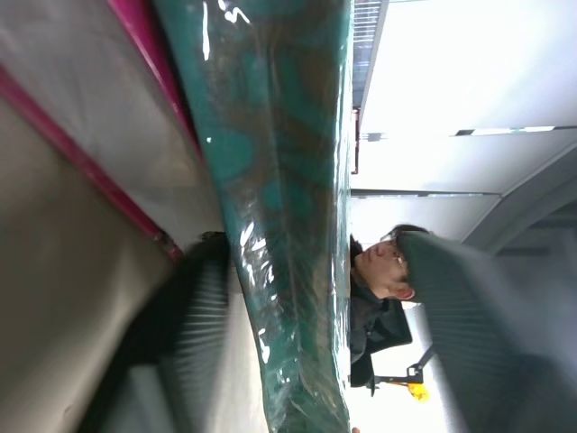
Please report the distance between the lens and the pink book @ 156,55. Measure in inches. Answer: roughly 2.1 in
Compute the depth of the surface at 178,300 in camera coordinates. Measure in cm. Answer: roughly 7.6 cm
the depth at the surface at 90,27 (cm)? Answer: roughly 5.6 cm
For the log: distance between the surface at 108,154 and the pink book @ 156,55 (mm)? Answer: roughly 27 mm
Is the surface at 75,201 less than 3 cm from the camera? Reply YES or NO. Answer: NO
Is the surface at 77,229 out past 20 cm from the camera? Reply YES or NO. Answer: NO
